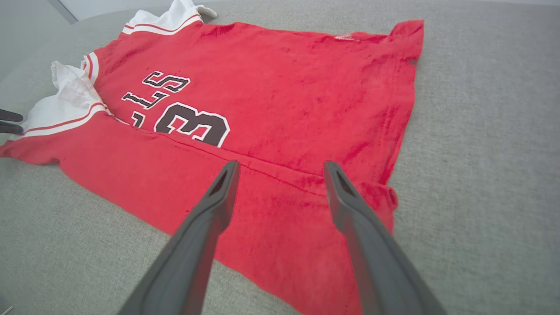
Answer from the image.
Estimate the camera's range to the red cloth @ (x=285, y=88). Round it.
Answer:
21cm.
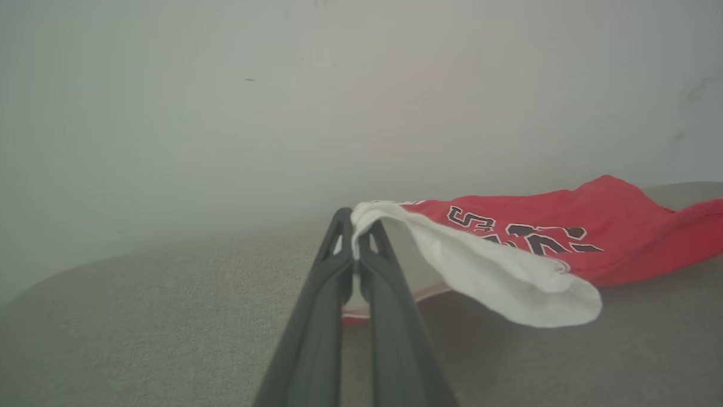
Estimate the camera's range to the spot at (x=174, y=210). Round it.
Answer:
51cm.
